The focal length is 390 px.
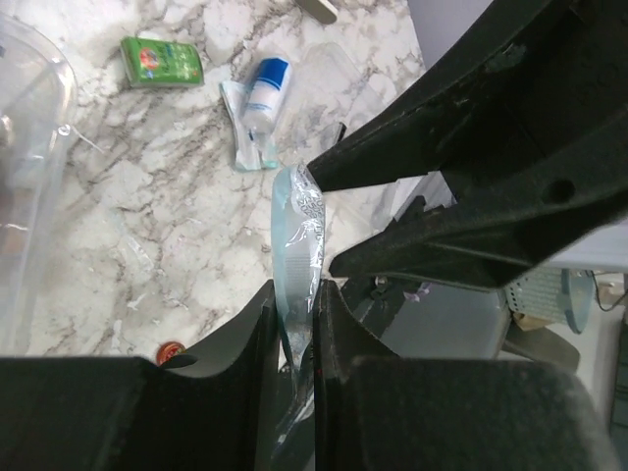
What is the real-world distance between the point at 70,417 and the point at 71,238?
0.298 m

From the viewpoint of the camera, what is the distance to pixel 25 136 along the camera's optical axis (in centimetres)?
25.7

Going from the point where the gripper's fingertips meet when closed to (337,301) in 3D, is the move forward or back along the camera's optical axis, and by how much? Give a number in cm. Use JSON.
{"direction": "back", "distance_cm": 3.2}

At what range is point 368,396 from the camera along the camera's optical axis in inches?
1.29

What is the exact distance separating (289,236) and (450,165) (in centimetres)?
10.8

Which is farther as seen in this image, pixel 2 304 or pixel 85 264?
pixel 85 264

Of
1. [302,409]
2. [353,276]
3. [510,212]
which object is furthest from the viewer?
[302,409]

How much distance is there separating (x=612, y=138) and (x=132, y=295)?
323 mm

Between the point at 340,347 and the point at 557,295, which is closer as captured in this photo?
the point at 340,347

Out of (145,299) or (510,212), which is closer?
(510,212)

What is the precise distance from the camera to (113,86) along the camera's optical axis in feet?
0.982

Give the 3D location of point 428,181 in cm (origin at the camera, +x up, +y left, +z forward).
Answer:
(10.8, -20.0, 69.5)

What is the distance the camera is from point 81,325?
287mm

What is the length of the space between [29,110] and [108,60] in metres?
0.074

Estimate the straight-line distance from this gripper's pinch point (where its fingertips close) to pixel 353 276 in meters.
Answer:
0.022

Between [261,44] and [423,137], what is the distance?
31.5 centimetres

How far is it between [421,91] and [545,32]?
0.148 feet

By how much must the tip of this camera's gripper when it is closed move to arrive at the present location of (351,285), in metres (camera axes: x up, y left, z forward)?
(-0.043, -0.054, 0.385)

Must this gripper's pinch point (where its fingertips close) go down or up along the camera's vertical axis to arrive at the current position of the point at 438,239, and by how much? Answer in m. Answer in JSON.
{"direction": "up", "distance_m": 0.019}

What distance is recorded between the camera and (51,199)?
27.1 cm

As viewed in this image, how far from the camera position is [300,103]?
17.84 inches

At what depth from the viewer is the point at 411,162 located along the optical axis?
17.3cm

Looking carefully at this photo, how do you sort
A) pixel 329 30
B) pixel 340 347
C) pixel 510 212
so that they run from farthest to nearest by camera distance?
pixel 329 30 → pixel 510 212 → pixel 340 347

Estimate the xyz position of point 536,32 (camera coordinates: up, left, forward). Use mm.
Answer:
(72, -76, 132)

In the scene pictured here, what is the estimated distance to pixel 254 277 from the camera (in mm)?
409

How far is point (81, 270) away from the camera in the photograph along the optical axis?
28.7 centimetres

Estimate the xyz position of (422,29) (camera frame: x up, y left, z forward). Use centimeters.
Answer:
(37.1, -18.5, 67.2)
